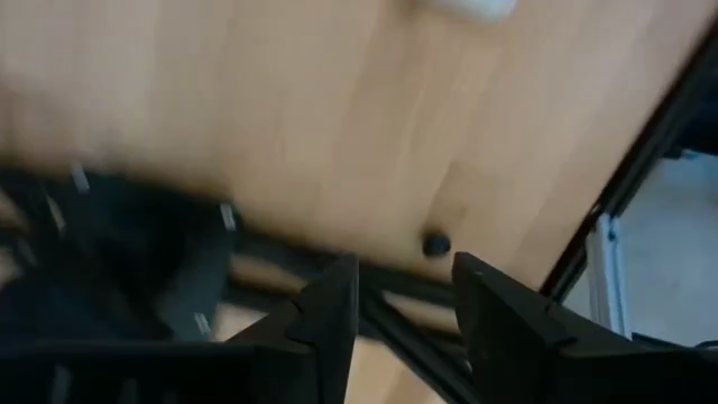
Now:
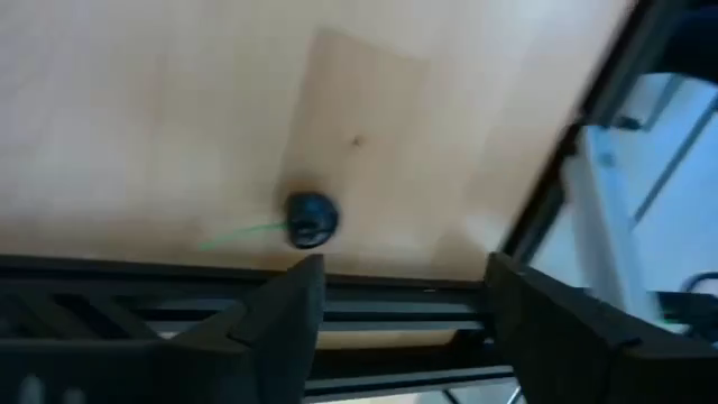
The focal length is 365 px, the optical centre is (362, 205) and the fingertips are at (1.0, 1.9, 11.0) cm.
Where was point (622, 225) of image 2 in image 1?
[616, 281]
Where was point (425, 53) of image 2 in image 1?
[506, 171]
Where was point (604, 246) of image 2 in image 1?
[603, 292]
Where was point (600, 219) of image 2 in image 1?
[603, 275]
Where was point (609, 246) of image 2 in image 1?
[606, 292]
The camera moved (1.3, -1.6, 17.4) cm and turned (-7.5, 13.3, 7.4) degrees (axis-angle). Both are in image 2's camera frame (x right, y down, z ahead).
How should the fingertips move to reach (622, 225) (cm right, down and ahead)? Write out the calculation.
Match in image 1: (616, 281)
Lens distortion: small
Without the rotation = (616, 281) rotated by (7.5, -13.3, -7.4) degrees = (508, 202)
Shift in x = 508 - 622 = -114 px
Pixels from centre = 508 - 362 = 146 px
Depth = (focal length · move right - pixels from centre · move ahead) / shift = (365 · 1.3 - 146 · 17.4) / (-114) = (474.5 - 2540.4) / (-114) = -2065.9 / (-114) = 18.1 cm
Right of the camera = (x - centre x) · depth / focal length = (622 - 362) · 18.1 / 365 = 12.9 cm
Down from the camera = (y - centre y) · depth / focal length = (225 - 205) · 18.1 / 365 = 1.0 cm
From the fingertips = (right, down, depth) - fingertips = (12.9, 1.0, 18.1) - (1.0, 1.9, 11.0) = (11.9, -0.9, 7.1) cm
Would closing now pinch that exact spot? no
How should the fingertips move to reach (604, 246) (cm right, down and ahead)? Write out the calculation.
Match in image 1: (603, 292)
Lens distortion: small
Without the rotation = (603, 292) rotated by (7.5, -13.3, -7.4) degrees = (498, 213)
Shift in x = 498 - 604 = -106 px
Pixels from centre = 498 - 362 = 136 px
Depth = (focal length · move right - pixels from centre · move ahead) / shift = (365 · 1.3 - 136 · 17.4) / (-106) = (474.5 - 2366.4) / (-106) = -1891.9 / (-106) = 17.8 cm
Right of the camera = (x - centre x) · depth / focal length = (604 - 362) · 17.8 / 365 = 11.8 cm
Down from the camera = (y - centre y) · depth / focal length = (246 - 205) · 17.8 / 365 = 2.0 cm
From the fingertips = (right, down, depth) - fingertips = (11.8, 2.0, 17.8) - (1.0, 1.9, 11.0) = (10.8, 0.1, 6.8) cm
Would closing now pinch that exact spot? no
